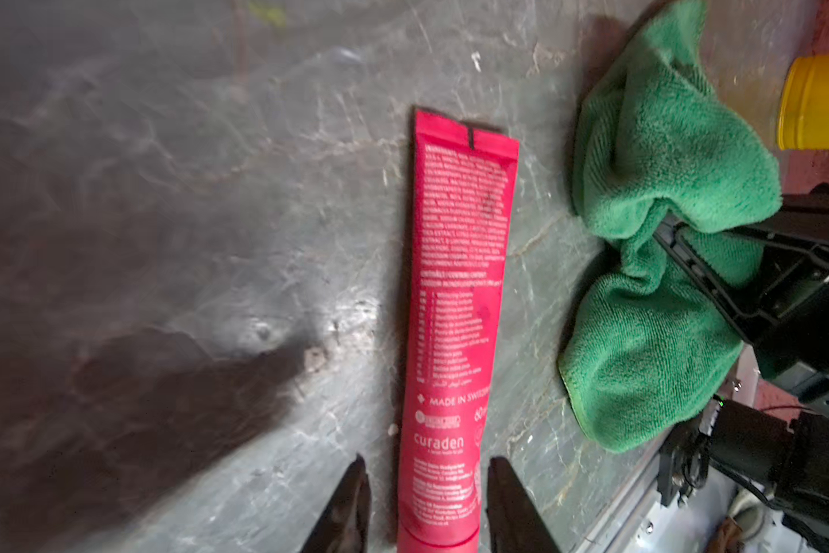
What lateral offset separates the red toothpaste tube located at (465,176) from the gripper's fingertips, in centimetres? Answer in a sentence. It's 1.1 centimetres right.
From the wrist camera, does the green cloth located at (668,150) show up left or right of the gripper? Tell me briefly. Hmm, right.
What's the approach distance from the fingertips to the red toothpaste tube, in centimetres? Tell me briefly. Looks like 5.8 centimetres.
How much more forward travel do the fingers need to be level with the green cloth, in centimetres? Answer in a sentence. The green cloth is 8.8 centimetres ahead.
